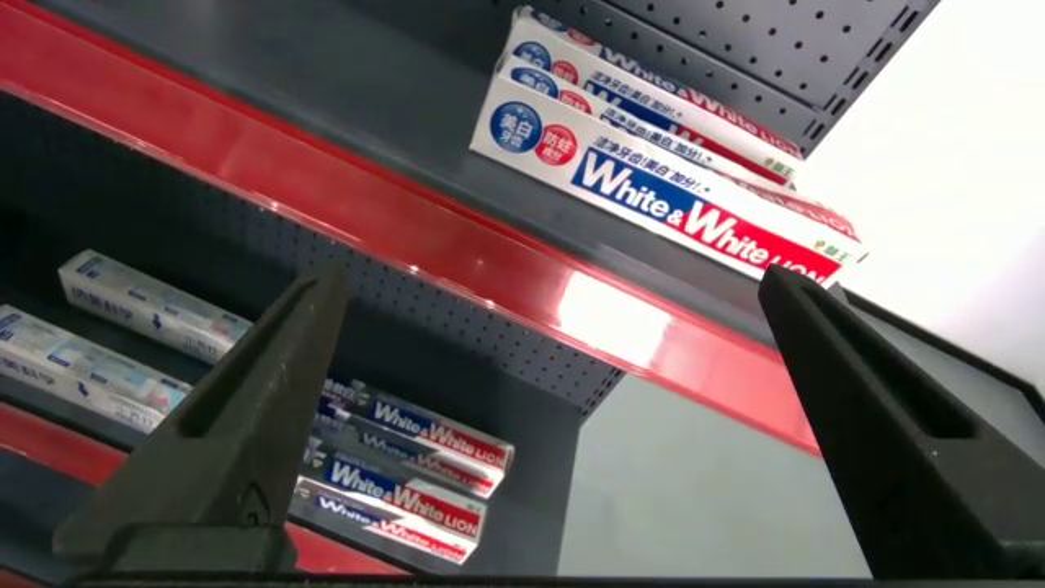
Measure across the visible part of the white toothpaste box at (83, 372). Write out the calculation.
Real size ≈ 5.5 cm
Edge pixels: (72, 400), (96, 345)
Apparent size = √((96 − 72)² + (400 − 345)²) = 60 px
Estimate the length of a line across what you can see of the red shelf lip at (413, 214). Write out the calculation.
Real size ≈ 3.9 cm
Edge pixels: (392, 263), (426, 188)
Apparent size = √((426 − 392)² + (263 − 188)²) = 82 px
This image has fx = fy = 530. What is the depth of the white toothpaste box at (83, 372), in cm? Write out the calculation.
Distance from the camera = focal length × real size / apparent size = 530 × 5.5 / 60 = 48.6 cm
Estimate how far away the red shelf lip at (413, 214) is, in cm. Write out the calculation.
Distance from the camera = focal length × real size / apparent size = 530 × 3.9 / 82 = 25.2 cm
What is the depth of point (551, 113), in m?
0.265
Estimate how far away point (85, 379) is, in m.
0.477
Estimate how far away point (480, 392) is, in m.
0.688
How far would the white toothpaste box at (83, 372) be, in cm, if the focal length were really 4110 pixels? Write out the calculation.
Distance from the camera = focal length × real size / apparent size = 4110 × 5.5 / 60 = 376.8 cm
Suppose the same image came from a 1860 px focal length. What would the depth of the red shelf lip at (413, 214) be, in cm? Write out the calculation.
Distance from the camera = focal length × real size / apparent size = 1860 × 3.9 / 82 = 88.5 cm
